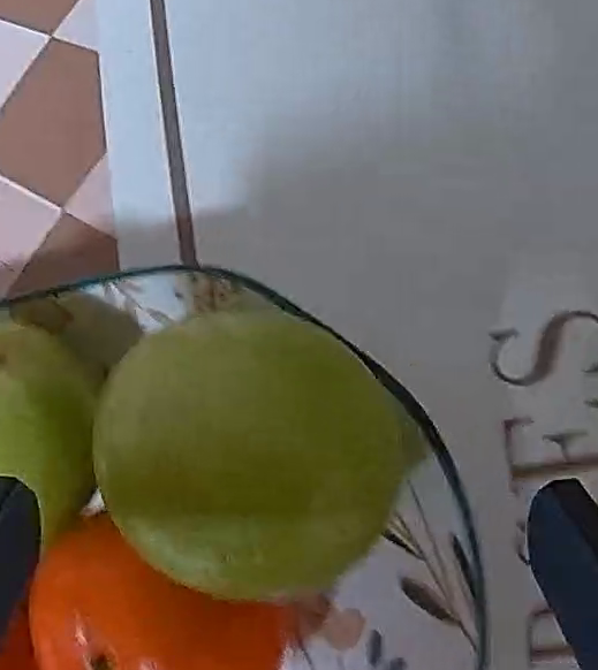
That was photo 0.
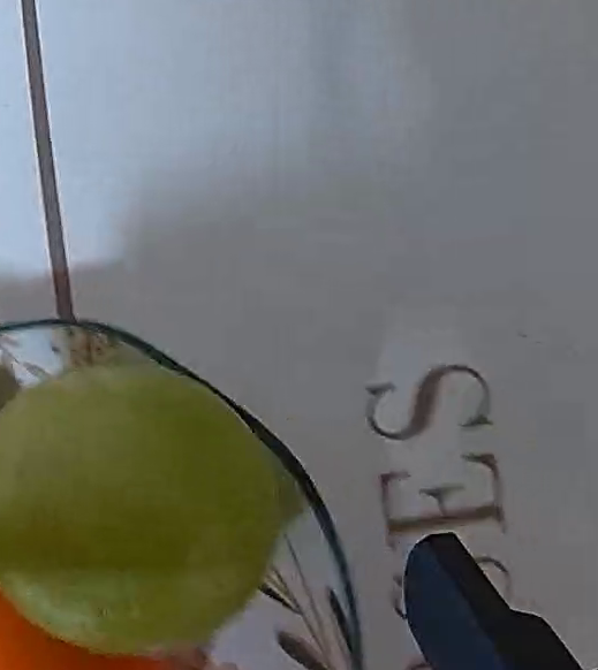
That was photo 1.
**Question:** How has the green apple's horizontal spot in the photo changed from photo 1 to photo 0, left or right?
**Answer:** Right

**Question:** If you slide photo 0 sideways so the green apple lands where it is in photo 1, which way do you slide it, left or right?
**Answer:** Left

